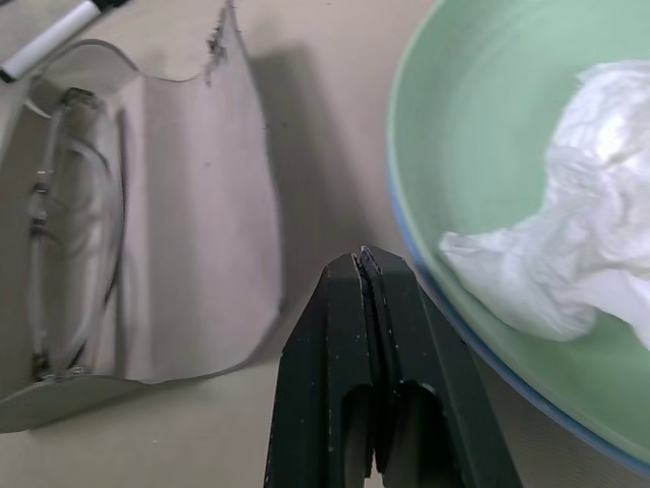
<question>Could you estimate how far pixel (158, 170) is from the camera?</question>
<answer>Roughly 18.0 centimetres.</answer>
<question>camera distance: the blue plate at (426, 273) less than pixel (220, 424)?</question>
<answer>Yes.</answer>
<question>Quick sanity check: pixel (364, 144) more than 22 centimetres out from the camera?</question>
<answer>No.</answer>
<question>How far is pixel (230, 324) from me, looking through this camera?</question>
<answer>Roughly 14.2 centimetres.</answer>
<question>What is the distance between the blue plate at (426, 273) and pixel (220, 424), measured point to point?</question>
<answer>Roughly 8.3 centimetres.</answer>
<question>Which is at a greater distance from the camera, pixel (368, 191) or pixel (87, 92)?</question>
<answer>Pixel (87, 92).</answer>
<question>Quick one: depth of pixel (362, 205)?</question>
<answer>Roughly 15.1 centimetres.</answer>
